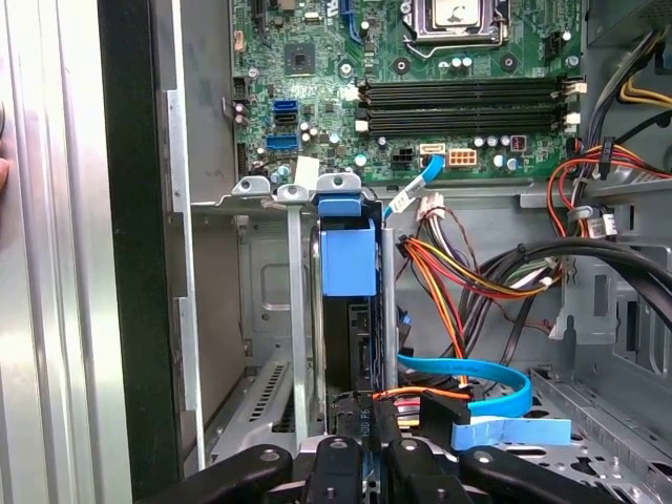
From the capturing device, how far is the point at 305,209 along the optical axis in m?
0.169

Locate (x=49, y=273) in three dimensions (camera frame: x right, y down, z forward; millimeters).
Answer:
(-232, 13, 334)

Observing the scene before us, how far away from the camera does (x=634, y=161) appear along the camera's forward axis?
0.257 meters

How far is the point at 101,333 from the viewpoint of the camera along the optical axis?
33.7 cm

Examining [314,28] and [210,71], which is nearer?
[210,71]

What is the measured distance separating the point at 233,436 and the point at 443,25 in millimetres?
293

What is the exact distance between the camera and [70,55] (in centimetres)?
32.0

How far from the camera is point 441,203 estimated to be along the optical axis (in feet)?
1.005

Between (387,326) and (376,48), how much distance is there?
8.43 inches

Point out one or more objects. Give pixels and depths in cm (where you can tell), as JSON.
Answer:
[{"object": "blue flat cable", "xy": [473, 372]}, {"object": "disk", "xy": [347, 324], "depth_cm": 17.2}, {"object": "metal drive cage", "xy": [299, 316], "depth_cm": 17.2}]

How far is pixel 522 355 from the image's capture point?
1.061 ft

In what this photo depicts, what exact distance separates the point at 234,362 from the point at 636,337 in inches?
10.60

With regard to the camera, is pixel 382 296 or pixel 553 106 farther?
pixel 553 106

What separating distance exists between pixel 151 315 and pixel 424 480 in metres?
0.110

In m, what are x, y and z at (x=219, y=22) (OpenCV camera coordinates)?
(-0.079, -0.159, 0.280)

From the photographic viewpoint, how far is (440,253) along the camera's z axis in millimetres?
247

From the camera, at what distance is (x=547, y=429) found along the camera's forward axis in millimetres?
126

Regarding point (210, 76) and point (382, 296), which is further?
point (210, 76)
